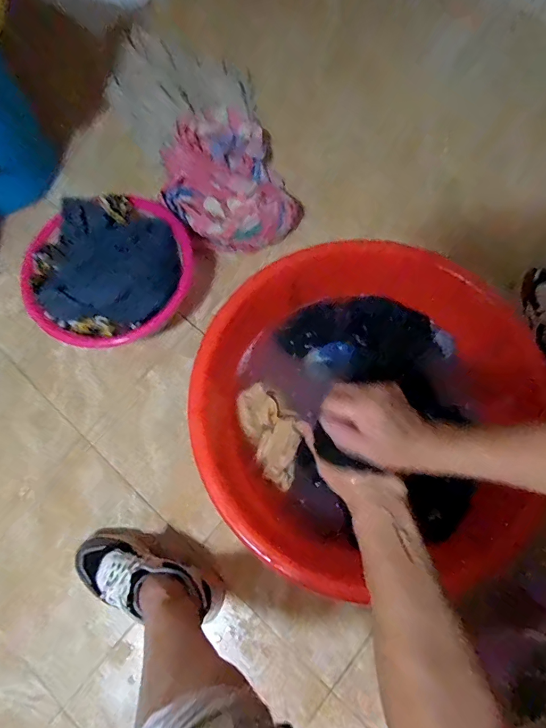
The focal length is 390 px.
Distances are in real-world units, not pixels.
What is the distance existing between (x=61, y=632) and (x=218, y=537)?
0.29 metres

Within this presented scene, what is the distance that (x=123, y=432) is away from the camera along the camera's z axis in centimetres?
74.9

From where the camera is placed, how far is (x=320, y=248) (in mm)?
649

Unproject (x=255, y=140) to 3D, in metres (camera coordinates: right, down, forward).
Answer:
(-0.039, -0.487, 0.858)

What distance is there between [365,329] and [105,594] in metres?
0.61

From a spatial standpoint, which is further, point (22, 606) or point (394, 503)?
point (22, 606)

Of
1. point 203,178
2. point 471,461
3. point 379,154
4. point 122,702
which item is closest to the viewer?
point 471,461

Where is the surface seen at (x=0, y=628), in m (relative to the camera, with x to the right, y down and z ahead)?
(-0.445, 0.432, 0.644)

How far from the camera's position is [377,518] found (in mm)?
368

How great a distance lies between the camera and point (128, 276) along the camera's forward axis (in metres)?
0.73

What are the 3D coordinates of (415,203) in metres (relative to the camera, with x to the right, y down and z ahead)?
(0.364, -0.409, 1.007)

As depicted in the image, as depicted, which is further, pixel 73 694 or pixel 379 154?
pixel 379 154

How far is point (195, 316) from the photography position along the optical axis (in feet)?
2.65

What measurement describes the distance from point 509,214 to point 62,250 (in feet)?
3.18

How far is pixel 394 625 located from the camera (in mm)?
311

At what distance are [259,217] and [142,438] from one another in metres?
0.48

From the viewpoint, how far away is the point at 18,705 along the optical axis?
607mm

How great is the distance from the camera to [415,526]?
0.37 meters

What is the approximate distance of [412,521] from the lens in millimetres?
370

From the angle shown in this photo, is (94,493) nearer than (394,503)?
No

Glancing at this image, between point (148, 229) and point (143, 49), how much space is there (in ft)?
2.12

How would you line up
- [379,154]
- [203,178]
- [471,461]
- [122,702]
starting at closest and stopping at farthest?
1. [471,461]
2. [122,702]
3. [203,178]
4. [379,154]

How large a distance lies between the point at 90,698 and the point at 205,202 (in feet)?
2.83
